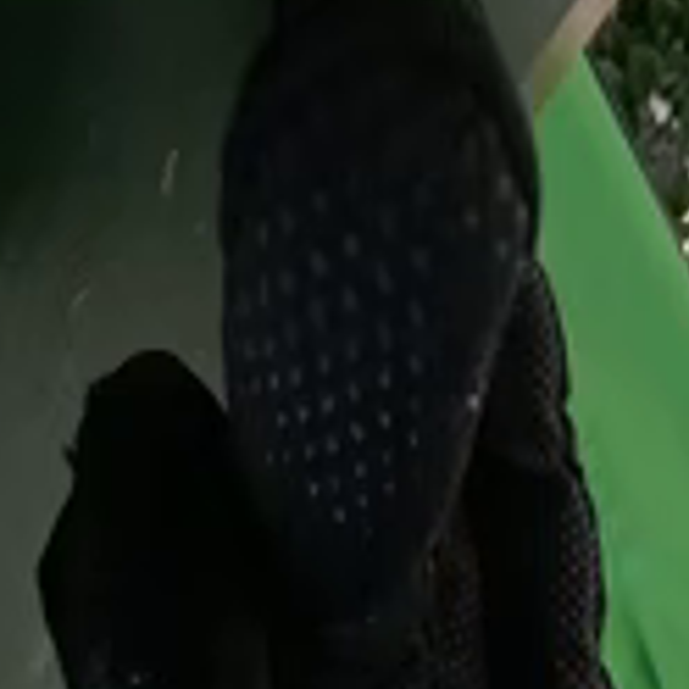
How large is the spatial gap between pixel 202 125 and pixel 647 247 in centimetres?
137.1

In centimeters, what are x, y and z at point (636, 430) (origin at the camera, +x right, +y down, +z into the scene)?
(62.0, 10.3, 130.8)

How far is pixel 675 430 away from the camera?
129.9 centimetres

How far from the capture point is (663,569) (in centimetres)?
130.8

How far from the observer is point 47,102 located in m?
0.089

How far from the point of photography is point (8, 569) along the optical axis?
0.154m

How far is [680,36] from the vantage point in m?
2.826

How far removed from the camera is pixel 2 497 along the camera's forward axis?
134mm

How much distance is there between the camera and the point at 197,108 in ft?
0.385

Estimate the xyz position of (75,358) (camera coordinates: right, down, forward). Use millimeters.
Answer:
(-54, 2, 128)

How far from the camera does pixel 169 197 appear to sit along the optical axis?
12.5 centimetres

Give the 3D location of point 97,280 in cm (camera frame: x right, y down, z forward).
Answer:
(-4.6, -0.7, 12.0)

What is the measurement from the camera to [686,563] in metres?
1.302

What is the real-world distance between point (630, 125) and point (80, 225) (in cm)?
325.7
